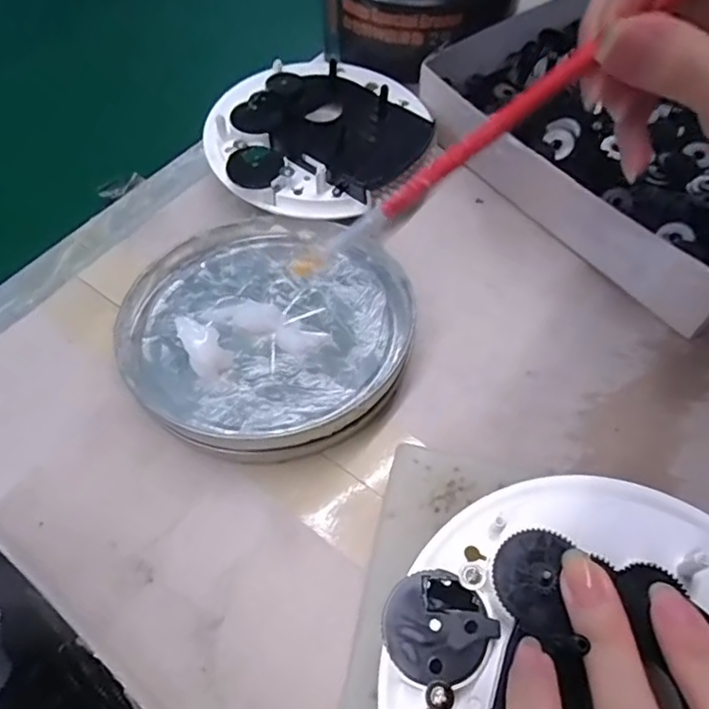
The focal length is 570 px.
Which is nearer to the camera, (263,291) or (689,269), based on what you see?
(689,269)

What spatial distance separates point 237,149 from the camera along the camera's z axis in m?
0.29

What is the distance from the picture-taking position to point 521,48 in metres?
0.36

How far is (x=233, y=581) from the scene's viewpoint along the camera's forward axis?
0.21 metres

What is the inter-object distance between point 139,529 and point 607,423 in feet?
0.65

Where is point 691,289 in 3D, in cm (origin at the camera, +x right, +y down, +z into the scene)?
(14.5, -2.8, 24.4)

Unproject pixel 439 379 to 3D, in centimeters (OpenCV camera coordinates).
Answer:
(3.8, 1.1, 25.6)

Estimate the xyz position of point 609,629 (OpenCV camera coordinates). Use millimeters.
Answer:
(63, 68, 140)

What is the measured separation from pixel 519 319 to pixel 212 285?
150 mm

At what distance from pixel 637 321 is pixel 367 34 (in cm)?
23.0

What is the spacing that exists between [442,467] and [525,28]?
0.989 ft

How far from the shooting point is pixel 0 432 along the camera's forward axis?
0.804 feet

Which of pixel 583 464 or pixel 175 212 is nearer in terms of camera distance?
pixel 583 464

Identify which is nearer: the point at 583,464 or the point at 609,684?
the point at 609,684

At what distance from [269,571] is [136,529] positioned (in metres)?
0.06

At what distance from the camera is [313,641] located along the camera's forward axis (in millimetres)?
199

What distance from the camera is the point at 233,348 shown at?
25.5cm

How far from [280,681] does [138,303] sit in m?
0.17

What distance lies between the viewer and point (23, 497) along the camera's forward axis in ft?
0.74

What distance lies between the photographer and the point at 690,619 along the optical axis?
5.60 inches

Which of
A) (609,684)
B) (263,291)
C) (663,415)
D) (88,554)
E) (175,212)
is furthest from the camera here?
(175,212)

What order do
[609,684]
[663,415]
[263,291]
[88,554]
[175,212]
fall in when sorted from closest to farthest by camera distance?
[609,684] → [88,554] → [663,415] → [263,291] → [175,212]

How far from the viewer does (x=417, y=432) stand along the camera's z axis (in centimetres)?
24.2
